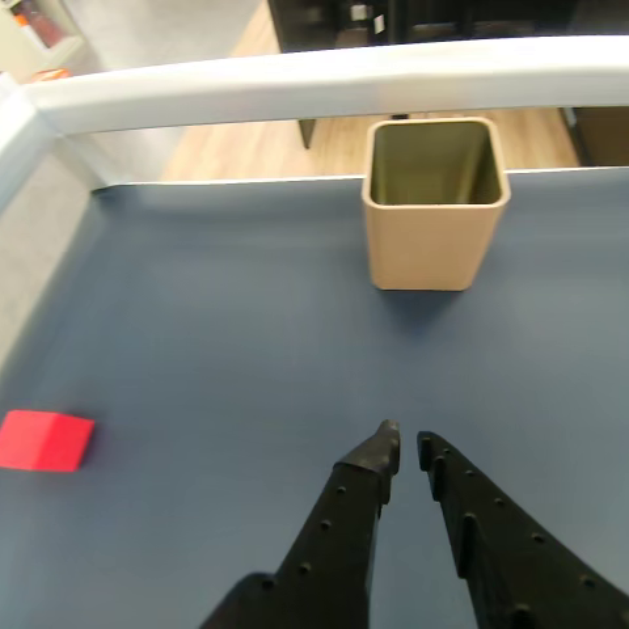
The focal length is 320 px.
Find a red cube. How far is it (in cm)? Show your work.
Pixel: (36, 439)
Edge pixels: (37, 469), (43, 412)
Apparent size = sqrt((43 - 37)^2 + (469 - 412)^2) = 57 px
Physical size: about 3.5 cm
Distance = focal length * physical size / apparent size = 320 * 3.5 / 57 = 19.6 cm
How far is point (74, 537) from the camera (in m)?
0.209
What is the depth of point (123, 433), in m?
0.231
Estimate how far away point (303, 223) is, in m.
0.288
